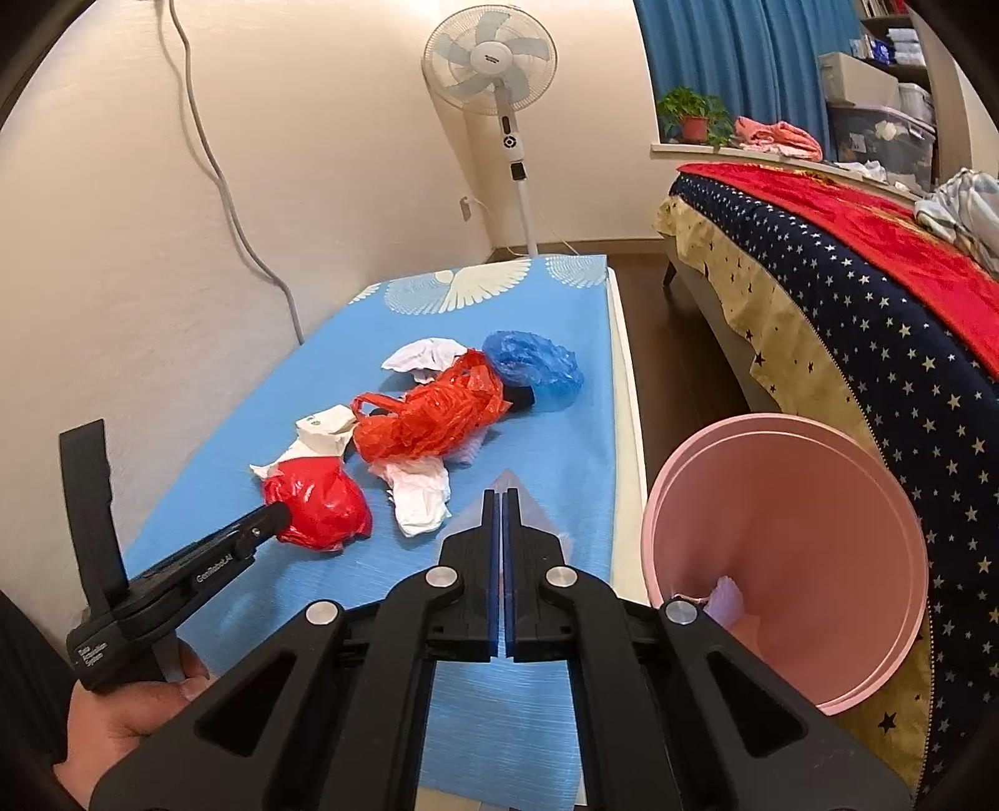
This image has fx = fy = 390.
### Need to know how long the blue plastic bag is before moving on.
0.094 m

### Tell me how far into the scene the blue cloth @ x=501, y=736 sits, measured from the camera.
0.141 m

